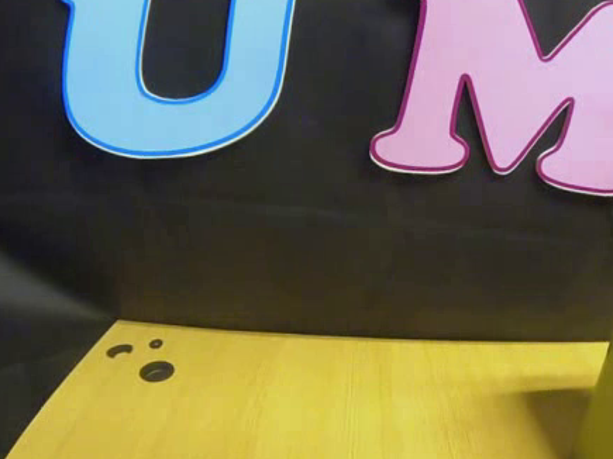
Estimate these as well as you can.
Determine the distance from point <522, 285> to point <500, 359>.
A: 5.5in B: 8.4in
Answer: A
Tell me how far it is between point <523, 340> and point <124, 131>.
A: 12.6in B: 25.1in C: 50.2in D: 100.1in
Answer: B
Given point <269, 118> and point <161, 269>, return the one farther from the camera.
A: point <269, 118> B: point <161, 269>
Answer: B
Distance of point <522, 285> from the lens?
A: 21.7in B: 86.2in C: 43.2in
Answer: A
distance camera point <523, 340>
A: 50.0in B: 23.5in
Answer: B
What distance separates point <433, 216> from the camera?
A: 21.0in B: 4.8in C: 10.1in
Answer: A
